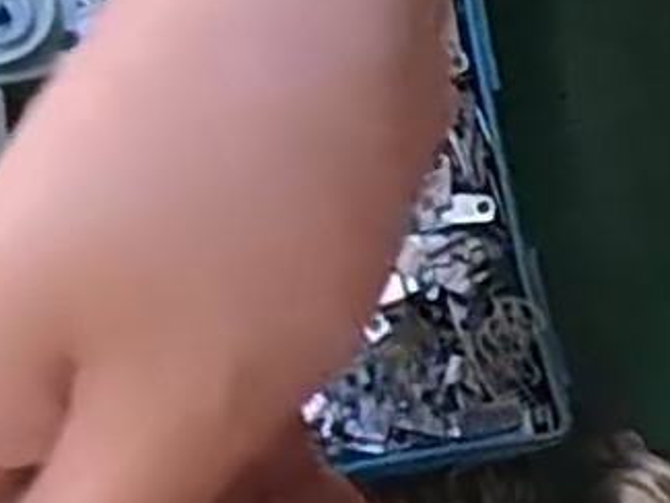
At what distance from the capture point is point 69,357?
0.166 m

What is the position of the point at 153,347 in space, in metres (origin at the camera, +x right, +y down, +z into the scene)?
(-0.022, 0.012, 0.164)

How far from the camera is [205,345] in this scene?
0.536 ft

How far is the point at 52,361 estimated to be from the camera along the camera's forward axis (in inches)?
6.58

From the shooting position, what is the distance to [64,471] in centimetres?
16.8

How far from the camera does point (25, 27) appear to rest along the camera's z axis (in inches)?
10.28

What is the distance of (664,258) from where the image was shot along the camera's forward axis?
0.972ft

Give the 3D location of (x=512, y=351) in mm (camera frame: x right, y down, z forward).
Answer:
(36, 21, 274)

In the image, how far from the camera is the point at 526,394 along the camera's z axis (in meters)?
0.272

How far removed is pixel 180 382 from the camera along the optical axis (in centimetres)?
16.3

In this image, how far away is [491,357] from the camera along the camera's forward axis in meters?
0.274
